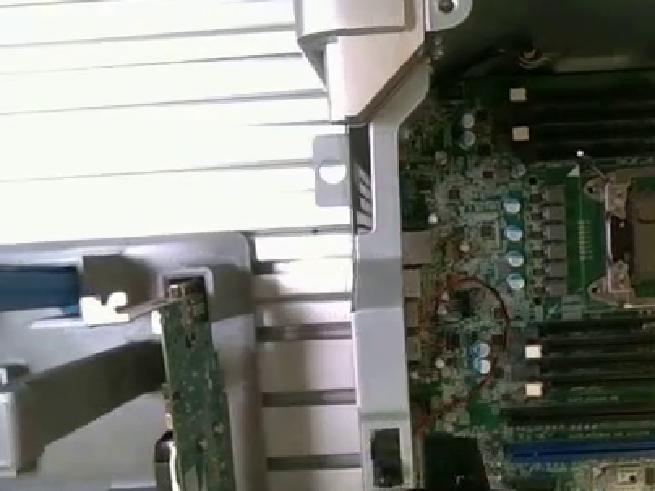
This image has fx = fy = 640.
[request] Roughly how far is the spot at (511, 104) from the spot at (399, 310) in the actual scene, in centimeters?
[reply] about 17.7 centimeters
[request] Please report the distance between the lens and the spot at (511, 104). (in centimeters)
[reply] about 33.2 centimeters
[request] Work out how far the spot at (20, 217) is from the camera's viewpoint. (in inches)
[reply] about 16.1 inches
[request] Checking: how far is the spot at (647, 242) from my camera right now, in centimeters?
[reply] about 33.0 centimeters
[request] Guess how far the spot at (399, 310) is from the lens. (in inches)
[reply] about 8.0 inches
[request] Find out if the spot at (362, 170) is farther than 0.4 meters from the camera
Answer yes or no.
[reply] no
